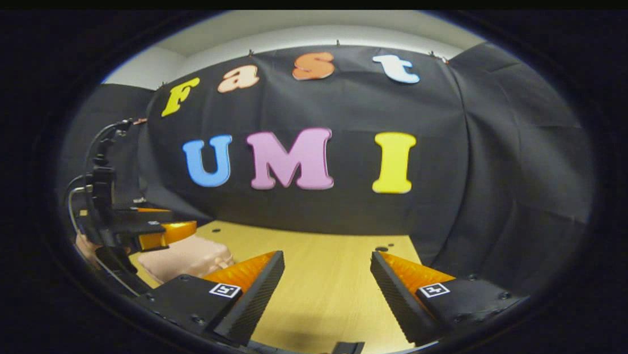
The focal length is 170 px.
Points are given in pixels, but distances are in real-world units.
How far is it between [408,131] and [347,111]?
0.888ft

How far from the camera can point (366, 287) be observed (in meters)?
0.394

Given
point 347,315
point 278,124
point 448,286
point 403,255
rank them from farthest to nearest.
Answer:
point 278,124, point 403,255, point 347,315, point 448,286

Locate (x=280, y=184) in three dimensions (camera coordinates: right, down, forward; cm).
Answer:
(-14.9, 3.4, 76.4)

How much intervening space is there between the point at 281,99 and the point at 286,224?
2.219ft

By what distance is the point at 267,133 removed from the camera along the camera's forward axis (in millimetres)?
723

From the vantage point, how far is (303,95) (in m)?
0.664

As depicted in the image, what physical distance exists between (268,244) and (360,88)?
2.859 feet

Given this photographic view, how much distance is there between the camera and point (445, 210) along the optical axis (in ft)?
2.064

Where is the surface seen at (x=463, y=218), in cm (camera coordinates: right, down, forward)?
(74.6, 19.9, 57.0)

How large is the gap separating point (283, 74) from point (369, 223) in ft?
2.990

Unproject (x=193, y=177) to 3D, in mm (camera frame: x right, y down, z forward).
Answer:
(-686, -26, 786)

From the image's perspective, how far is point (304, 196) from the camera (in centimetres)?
75.7

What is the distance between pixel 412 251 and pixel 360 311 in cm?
40.9

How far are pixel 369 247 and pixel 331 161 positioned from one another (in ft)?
1.452

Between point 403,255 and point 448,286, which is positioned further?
point 403,255

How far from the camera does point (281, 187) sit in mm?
768

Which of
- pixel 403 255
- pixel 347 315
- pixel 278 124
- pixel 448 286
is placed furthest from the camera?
pixel 278 124

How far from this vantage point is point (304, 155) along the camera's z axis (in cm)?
71.5

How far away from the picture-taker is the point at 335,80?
62.4 cm

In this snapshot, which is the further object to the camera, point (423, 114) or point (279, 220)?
point (279, 220)

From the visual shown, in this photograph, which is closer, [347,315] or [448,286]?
[448,286]

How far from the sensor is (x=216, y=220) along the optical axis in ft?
2.988
